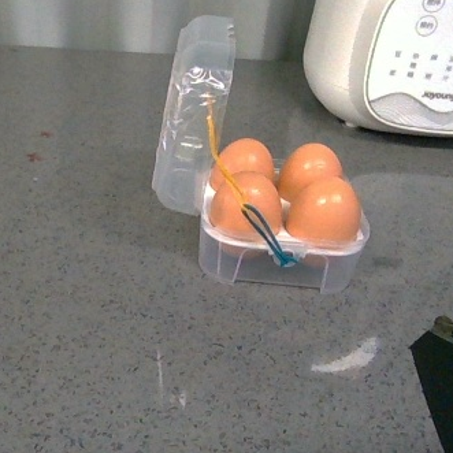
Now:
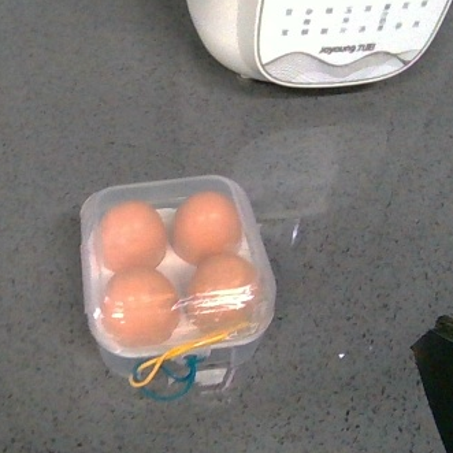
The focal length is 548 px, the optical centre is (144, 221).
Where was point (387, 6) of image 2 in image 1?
out of view
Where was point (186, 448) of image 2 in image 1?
[271, 336]
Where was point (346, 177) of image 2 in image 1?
[442, 197]
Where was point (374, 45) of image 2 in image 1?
out of view
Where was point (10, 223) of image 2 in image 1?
[132, 176]
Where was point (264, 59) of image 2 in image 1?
[371, 96]
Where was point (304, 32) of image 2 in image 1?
[410, 74]
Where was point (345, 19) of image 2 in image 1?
[448, 68]
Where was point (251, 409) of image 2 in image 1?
[337, 324]
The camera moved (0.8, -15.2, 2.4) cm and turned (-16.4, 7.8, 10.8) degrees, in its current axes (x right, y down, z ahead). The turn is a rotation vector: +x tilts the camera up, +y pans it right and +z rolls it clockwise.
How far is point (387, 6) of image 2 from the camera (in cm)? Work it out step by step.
In image 1: out of view, so can't triangulate
Estimated depth ≈ 40.8 cm
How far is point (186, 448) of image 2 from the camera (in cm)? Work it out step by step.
In image 1: (271, 336)
Lens distortion: small
Without the rotation = (271, 336) rotated by (16.4, -7.8, -10.8) degrees = (197, 159)
Parallax in y = 159 − 448 = -289 px
Pixels from centre = 159 − 221 = -62 px
Depth = (focal length × move down − pixels from centre × move ahead) / parallax = (548 × (-15.2) − (-62) × 2.4) / (-289) = (-8329.6 − (-148.8)) / (-289) = -8180.8 / (-289) = 28.3 cm
